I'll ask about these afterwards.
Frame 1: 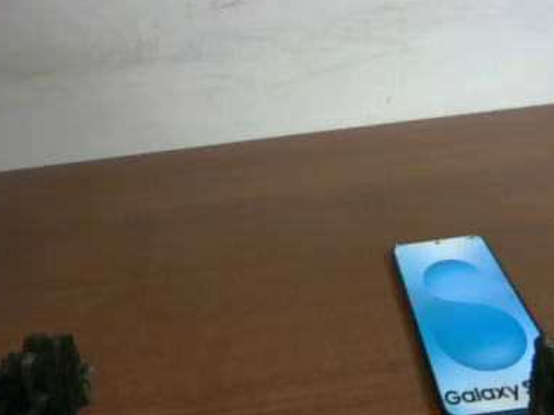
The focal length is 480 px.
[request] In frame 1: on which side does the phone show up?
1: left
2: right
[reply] 2
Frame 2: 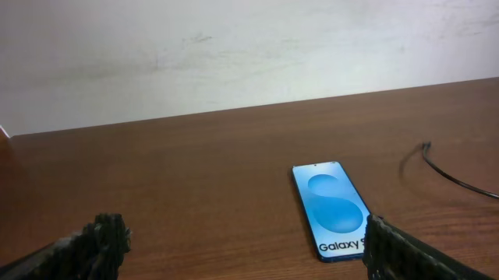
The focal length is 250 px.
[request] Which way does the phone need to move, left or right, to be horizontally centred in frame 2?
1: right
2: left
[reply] 2
